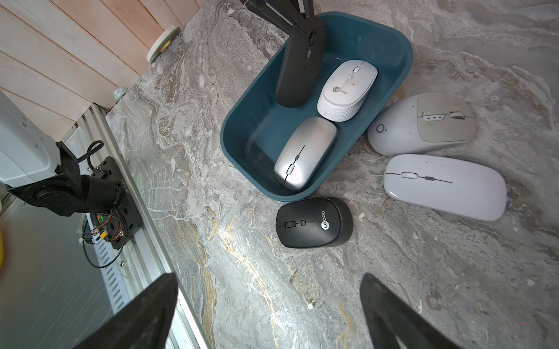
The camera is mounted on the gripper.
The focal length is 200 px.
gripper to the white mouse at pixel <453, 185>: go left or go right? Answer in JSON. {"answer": "right"}
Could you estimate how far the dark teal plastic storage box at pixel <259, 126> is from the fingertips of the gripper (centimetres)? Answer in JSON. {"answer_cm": 27.0}
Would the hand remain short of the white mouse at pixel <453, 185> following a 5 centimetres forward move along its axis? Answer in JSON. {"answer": true}
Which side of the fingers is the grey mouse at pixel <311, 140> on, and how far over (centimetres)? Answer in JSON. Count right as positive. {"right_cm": 5.8}
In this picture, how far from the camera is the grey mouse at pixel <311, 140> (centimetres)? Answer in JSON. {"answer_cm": 27.8}
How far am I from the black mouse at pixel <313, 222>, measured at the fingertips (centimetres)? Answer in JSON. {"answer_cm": 15.8}
